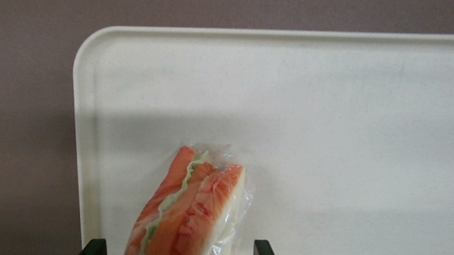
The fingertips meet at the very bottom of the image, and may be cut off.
To get the tool pointing straight at the cream tray at <343, 115>, which way do I go and by how much?
right: 113 mm and up: 68 mm

How do I reposition the tool tip sideways and up or down so it's aimed at the sandwich at <187, 238>?
right: 3 mm and up: 9 mm

would 100 mm of forward travel leave the gripper short of the cream tray at <343, 115>
Return a boolean.
false

